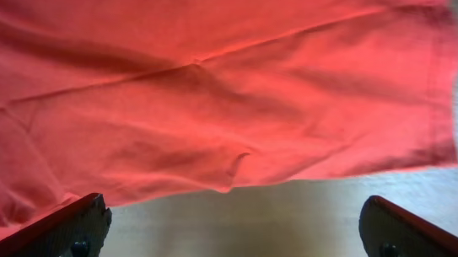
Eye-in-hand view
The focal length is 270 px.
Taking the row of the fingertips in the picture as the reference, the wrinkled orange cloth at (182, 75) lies above it.
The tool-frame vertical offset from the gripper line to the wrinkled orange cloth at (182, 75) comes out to 6 millimeters up.
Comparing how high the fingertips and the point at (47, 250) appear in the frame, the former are higher.
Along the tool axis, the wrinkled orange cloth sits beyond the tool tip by 132 millimeters.
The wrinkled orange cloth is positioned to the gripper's left.
